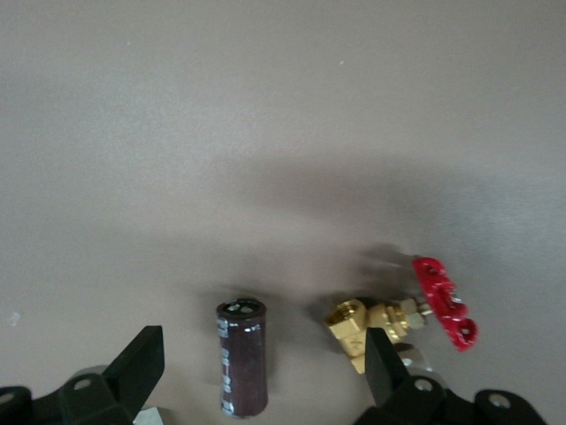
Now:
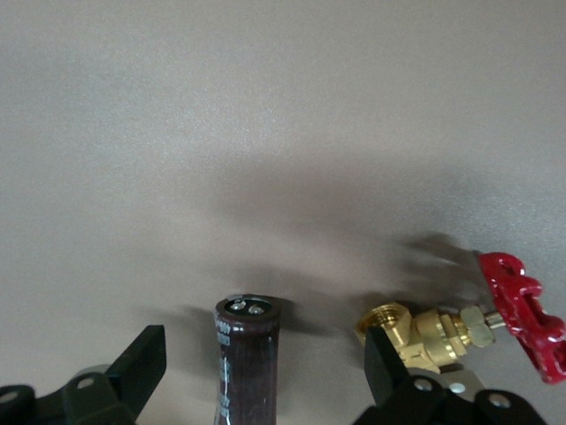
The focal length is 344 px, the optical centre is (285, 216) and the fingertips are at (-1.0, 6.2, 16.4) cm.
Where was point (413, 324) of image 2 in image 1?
[366, 315]
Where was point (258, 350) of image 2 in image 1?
[250, 340]
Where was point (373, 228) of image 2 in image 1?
[338, 241]
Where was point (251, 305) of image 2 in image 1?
[243, 307]
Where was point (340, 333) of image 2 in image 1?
[315, 324]
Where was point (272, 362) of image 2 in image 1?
[262, 349]
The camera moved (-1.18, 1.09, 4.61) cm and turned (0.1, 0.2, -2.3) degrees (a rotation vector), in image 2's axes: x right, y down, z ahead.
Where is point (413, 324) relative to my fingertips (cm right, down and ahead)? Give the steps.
Same point in image 1: (366, 315)
Lens distortion: small
With the camera's turn undone = (366, 315) rotated by (-0.1, -0.2, 2.3) degrees = (361, 319)
Shift in x = 361 - 413 = -52 px
Pixels from centre = 361 - 285 = 76 px
Depth = (focal length * move right - pixels from centre * move ahead) / shift = (344 * (-1.18) - 76 * 4.61) / (-52) = (-405.92 - 350.36) / (-52) = -756.28 / (-52) = 14.5 cm
Right of the camera = (x - centre x) * depth / focal length = (413 - 285) * 14.5 / 344 = 5.4 cm
Down from the camera = (y - centre y) * depth / focal length = (324 - 216) * 14.5 / 344 = 4.6 cm
Offset = (right, down, depth) - fingertips = (5.4, 4.6, 14.5) - (-1.0, 6.2, 16.4) = (6.4, -1.6, -1.9) cm
If I closed now, would that point be between the fingertips? no
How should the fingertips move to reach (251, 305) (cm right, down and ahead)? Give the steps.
Same point in image 1: (243, 307)
Lens distortion: small
With the camera's turn undone = (243, 307) rotated by (-0.1, -0.2, 2.3) degrees = (238, 306)
Shift in x = 238 - 251 = -13 px
Pixels from centre = 238 - 285 = -47 px
Depth = (focal length * move right - pixels from centre * move ahead) / shift = (344 * (-1.18) - (-47) * 4.61) / (-13) = (-405.92 - (-216.67)) / (-13) = -189.25 / (-13) = 14.6 cm
Right of the camera = (x - centre x) * depth / focal length = (251 - 285) * 14.6 / 344 = -1.4 cm
Down from the camera = (y - centre y) * depth / focal length = (305 - 216) * 14.6 / 344 = 3.8 cm
Offset = (right, down, depth) - fingertips = (-1.4, 3.8, 14.6) - (-1.0, 6.2, 16.4) = (-0.4, -2.4, -1.8) cm
If I closed now, would that point be between the fingertips? no
